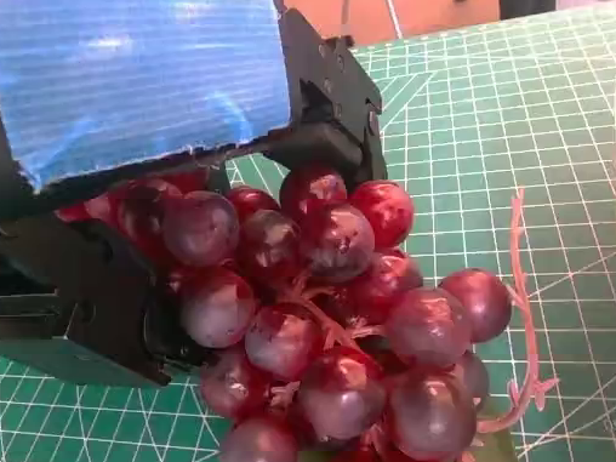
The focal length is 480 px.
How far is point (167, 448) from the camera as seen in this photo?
14.0 cm

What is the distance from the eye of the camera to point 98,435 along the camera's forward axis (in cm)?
14.8

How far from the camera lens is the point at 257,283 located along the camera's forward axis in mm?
108

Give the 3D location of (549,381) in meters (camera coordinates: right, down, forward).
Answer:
(0.064, 0.040, 0.127)

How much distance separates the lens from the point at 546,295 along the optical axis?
145 millimetres

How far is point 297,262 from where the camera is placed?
0.108m

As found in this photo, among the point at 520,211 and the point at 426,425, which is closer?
the point at 426,425

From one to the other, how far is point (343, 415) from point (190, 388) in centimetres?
7.4

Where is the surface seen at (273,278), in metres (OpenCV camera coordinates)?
(-0.008, 0.011, 0.108)

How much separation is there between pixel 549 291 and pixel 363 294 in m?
0.071

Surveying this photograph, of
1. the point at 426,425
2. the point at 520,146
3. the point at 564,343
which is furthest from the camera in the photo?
the point at 520,146

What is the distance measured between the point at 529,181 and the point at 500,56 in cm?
9.7

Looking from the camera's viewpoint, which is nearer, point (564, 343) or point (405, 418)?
point (405, 418)

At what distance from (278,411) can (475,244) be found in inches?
3.72

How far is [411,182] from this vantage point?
19.5 centimetres

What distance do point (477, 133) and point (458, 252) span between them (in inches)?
2.65

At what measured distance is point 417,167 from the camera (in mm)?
200

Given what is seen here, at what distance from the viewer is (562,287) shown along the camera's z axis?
0.478 feet

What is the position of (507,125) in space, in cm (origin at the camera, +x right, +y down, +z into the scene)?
(8.4, -4.5, 20.5)

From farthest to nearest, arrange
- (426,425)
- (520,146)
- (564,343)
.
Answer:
(520,146), (564,343), (426,425)

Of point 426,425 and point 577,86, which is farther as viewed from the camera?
point 577,86

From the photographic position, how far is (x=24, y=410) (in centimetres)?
16.2

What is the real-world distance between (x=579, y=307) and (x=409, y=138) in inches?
4.09
